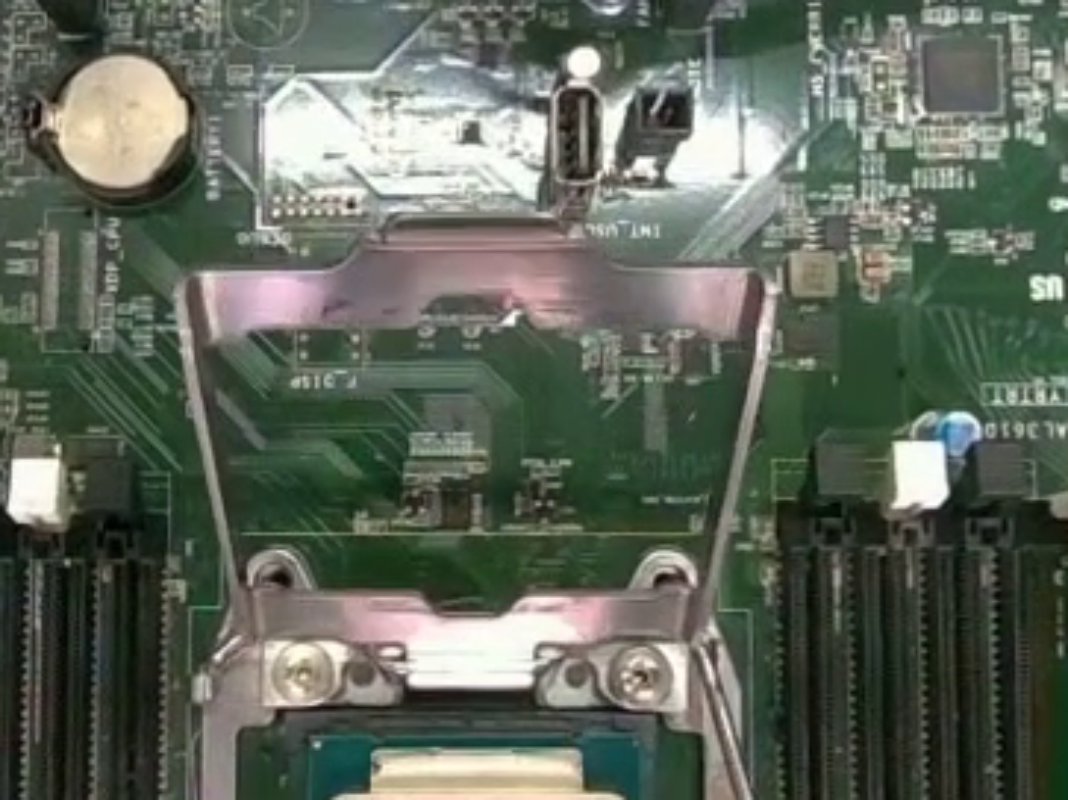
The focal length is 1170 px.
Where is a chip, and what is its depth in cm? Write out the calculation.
Position in the image: (963, 80)
Edges: (960, 33), (960, 113)
Size in pixels = 113 - 33 = 80 px
Real size ≈ 1.2 cm
Distance from the camera = focal length × real size / size in pixels = 1170 × 1.2 / 80 = 17.6 cm
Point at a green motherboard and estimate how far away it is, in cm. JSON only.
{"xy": [1042, 195], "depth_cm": 16.8}
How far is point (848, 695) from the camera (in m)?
0.16
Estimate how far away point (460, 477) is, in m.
0.17
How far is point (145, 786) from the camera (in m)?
0.17
